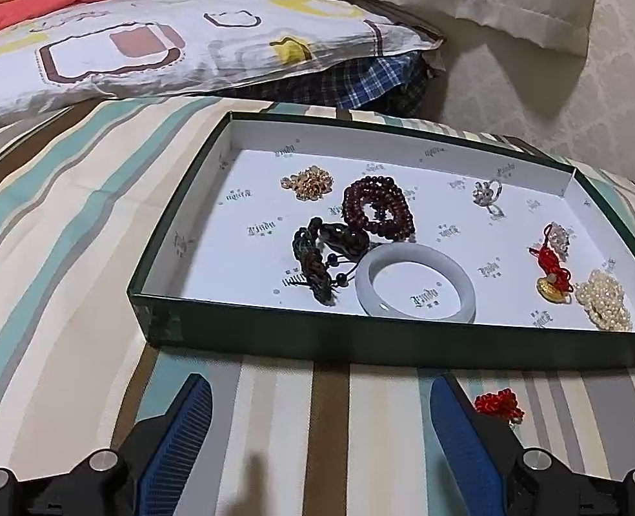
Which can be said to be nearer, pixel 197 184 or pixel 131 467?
pixel 131 467

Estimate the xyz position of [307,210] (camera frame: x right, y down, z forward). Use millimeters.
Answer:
(-7, -32, 270)

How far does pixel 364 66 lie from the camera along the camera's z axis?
2.674 feet

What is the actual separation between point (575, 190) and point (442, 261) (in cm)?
20.7

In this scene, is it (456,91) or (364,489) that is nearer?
(364,489)

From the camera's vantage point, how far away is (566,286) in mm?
226

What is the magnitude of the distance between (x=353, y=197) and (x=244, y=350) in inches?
4.92

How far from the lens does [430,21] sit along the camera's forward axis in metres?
0.906

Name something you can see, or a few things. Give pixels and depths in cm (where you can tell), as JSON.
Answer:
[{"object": "red charm", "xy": [500, 405], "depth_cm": 15.5}, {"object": "white bangle", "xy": [416, 291]}, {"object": "patterned quilt", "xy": [64, 52], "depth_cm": 51.8}, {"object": "tray", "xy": [387, 340], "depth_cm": 16.7}]

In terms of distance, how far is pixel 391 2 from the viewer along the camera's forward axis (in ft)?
2.838

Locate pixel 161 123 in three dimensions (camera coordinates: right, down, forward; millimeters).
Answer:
(-159, -140, 371)

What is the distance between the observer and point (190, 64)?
1.941ft

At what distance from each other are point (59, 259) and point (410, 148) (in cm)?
28.1

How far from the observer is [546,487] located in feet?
0.197

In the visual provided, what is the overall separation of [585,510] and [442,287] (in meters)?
0.175

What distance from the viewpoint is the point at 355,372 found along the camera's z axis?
0.178 metres

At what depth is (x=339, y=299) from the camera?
0.693 ft

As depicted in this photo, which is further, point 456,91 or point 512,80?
point 456,91
